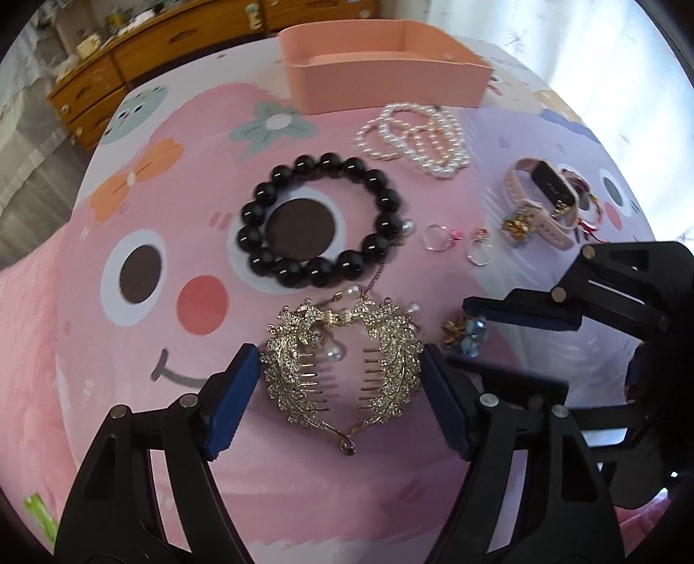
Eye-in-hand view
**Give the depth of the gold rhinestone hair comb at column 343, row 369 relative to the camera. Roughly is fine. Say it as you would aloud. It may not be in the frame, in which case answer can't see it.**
One hundred twenty-two millimetres

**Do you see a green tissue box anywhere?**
No

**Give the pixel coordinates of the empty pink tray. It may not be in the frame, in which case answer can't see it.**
column 382, row 65

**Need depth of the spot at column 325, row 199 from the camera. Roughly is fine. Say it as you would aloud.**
One hundred fifty-seven millimetres

